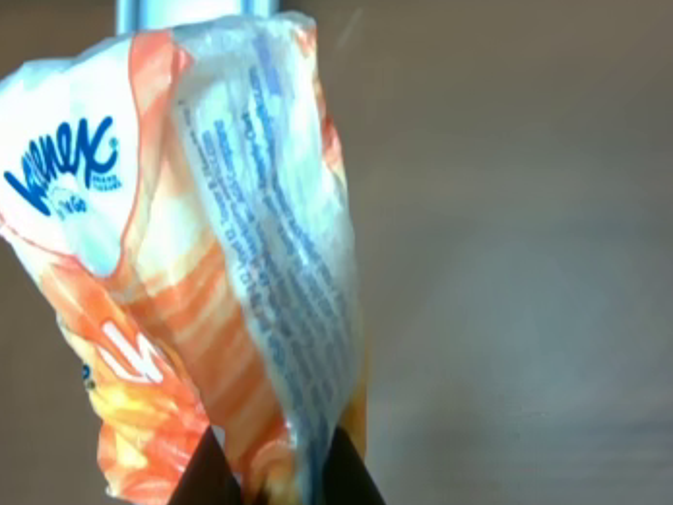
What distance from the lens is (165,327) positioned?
0.07 m

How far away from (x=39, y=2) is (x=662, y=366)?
466 mm

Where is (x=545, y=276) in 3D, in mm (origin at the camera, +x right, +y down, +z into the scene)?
(113, 13, 351)

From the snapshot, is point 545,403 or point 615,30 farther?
point 615,30

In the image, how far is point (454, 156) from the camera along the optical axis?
14.83 inches

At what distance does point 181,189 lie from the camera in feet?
0.23

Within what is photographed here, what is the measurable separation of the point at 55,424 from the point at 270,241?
35.0cm

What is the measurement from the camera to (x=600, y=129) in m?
0.37

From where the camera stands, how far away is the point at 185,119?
0.07 meters

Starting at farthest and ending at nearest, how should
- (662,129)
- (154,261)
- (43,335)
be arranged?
(43,335), (662,129), (154,261)

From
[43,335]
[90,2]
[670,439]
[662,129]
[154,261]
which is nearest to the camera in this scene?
[154,261]

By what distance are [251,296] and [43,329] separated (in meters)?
0.36

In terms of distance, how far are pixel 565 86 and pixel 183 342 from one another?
1.175 feet

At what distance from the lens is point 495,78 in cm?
38.6

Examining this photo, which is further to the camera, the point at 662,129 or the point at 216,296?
the point at 662,129

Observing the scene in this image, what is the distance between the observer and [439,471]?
334 millimetres

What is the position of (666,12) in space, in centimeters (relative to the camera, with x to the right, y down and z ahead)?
(19.5, -14.3, 37.9)

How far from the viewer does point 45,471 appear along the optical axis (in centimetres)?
36.4

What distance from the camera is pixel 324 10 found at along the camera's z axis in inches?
16.31

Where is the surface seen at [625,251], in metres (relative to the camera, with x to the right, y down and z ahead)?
(0.155, -0.001, 0.348)

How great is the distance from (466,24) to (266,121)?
355 mm

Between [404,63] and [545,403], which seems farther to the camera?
[404,63]
